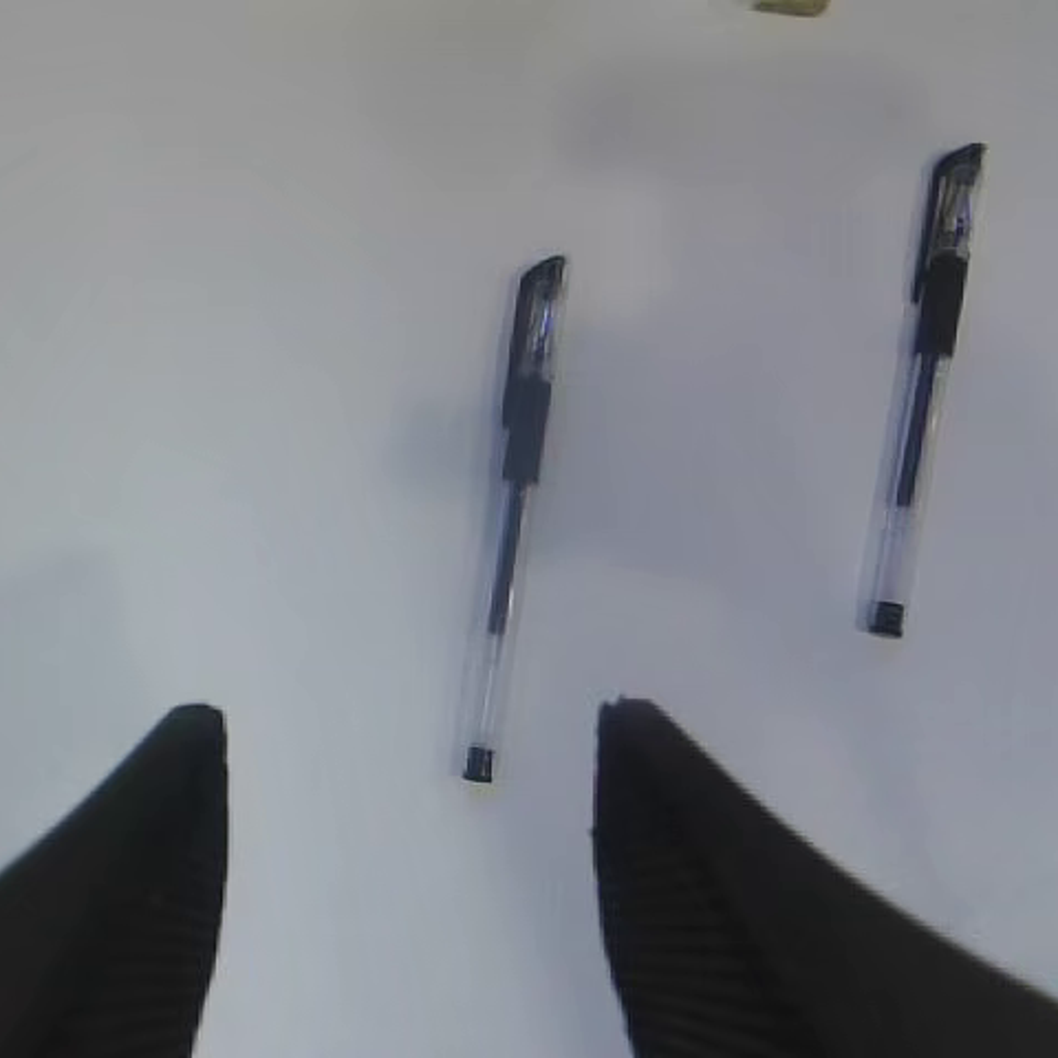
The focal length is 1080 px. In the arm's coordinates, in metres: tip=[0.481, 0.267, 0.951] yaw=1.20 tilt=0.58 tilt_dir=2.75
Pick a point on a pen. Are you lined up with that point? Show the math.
Pen: pixel (946, 243)
Where the gripper would land: (389, 745)
Error right in the image ≈ 0.161 m
Error up in the image ≈ 0.146 m
Image right, in the arm's axes = (cos(yaw), sin(yaw)) = (cos(1.20), sin(1.20)) = (0.362, 0.932)
Image up, in the arm's axes = (-sin(yaw), cos(yaw)) = (-0.932, 0.362)
Move = error right · image right + error up · image up = 0.161 · (0.362, 0.932) + 0.146 · (-0.932, 0.362) = (-0.078, 0.203) m
Goal = tip + move = (0.481, 0.267) + (-0.078, 0.203) = (0.403, 0.470) m
Distance to move = √((-0.078)² + 0.203²) = 0.217 m
Lined up (within 0.02 m)? 0.217 ≥ 0.02, so no
